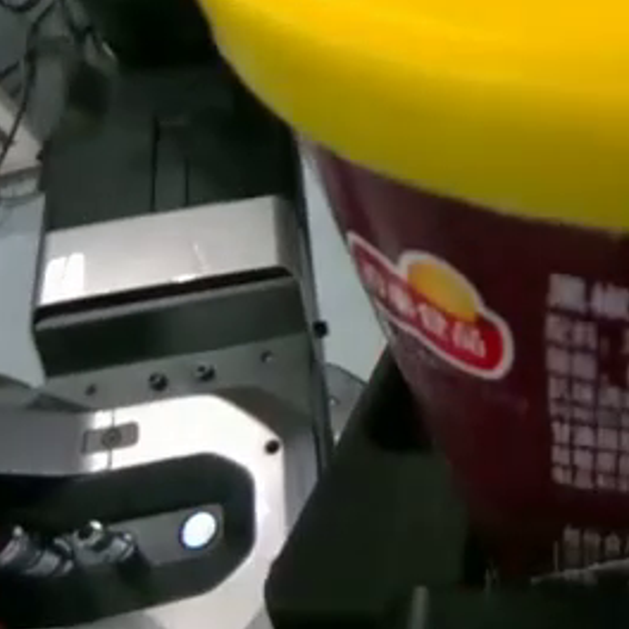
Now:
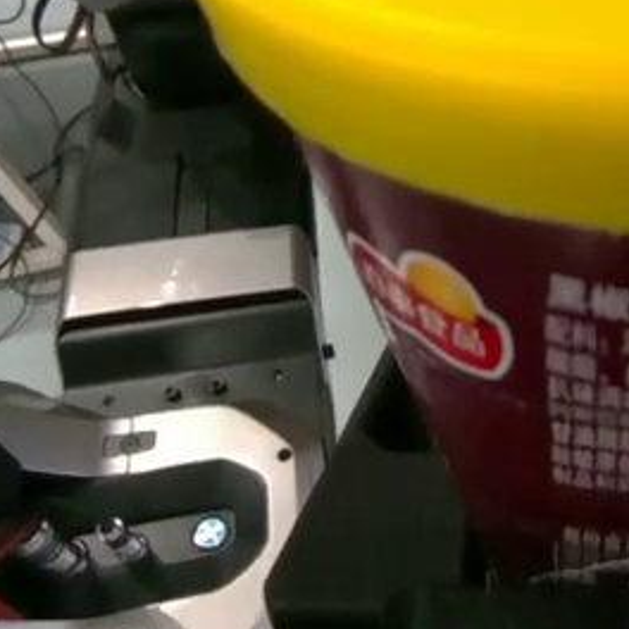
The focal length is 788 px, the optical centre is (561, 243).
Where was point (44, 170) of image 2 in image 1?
[14, 66]
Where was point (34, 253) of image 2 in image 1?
[5, 152]
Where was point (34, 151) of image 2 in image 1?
[4, 46]
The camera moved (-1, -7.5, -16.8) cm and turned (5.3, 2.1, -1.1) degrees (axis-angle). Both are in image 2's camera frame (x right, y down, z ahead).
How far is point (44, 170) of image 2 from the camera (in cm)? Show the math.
Same point in image 1: (14, 66)
Lens distortion: small
With the camera's turn undone = (14, 66) rotated by (-5.3, -2.1, 1.1) degrees = (-17, 127)
Shift in x = -17 − 44 = -61 px
Pixels from centre = -17 − 561 = -578 px
Depth = (focal length × move right − pixels from centre × move ahead) / shift = (788 × (-1) − (-578) × (-16.8)) / (-61) = (-788 − 9710.4) / (-61) = -10498.4 / (-61) = 172.1 cm
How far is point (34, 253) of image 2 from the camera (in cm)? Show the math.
Same point in image 1: (5, 152)
Lens distortion: small
With the camera's turn undone = (5, 152) rotated by (-5.3, -2.1, 1.1) degrees = (-34, 213)
Shift in x = -34 − 34 = -68 px
Pixels from centre = -34 − 561 = -595 px
Depth = (focal length × move right − pixels from centre × move ahead) / shift = (788 × (-1) − (-595) × (-16.8)) / (-68) = (-788 − 9996) / (-68) = -10784 / (-68) = 158.6 cm
